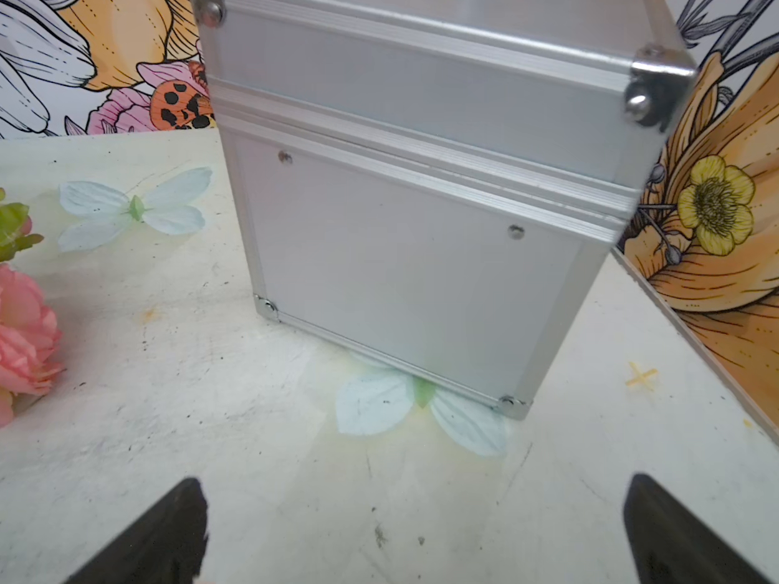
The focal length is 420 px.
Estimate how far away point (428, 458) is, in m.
0.196
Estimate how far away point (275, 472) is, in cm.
18.6
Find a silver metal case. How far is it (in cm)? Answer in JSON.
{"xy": [443, 114], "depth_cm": 13.3}
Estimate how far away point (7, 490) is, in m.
0.172
